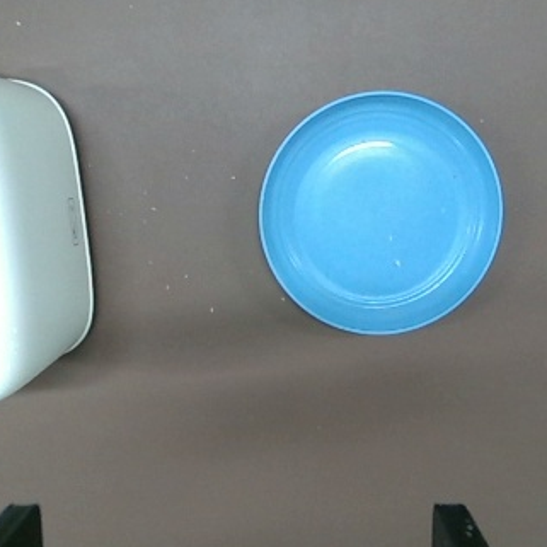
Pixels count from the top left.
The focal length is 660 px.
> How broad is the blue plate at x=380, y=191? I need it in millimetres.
199 millimetres
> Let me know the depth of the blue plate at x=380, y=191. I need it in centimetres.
55.2 centimetres
